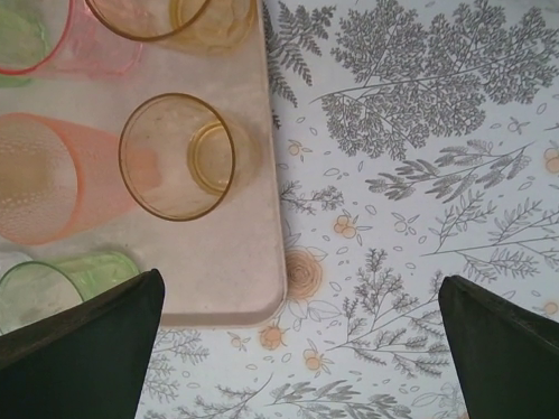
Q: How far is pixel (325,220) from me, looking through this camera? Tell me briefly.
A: Approximately 32.1 centimetres.
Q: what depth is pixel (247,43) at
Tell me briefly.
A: Roughly 31.8 centimetres from the viewpoint.
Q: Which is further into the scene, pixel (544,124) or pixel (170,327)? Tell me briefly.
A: That would be pixel (170,327).
